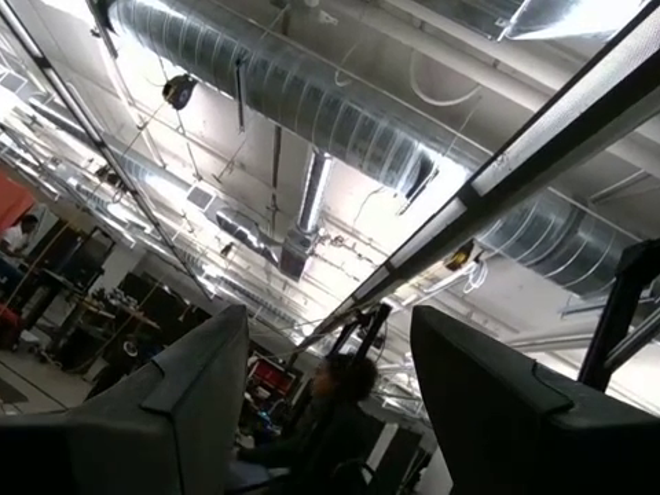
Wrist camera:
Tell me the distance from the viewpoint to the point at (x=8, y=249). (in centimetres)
Roughly 499.1 centimetres.

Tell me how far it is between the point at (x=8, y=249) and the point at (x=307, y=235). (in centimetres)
It's about 361.7 centimetres.

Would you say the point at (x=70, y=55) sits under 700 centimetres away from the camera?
Yes.

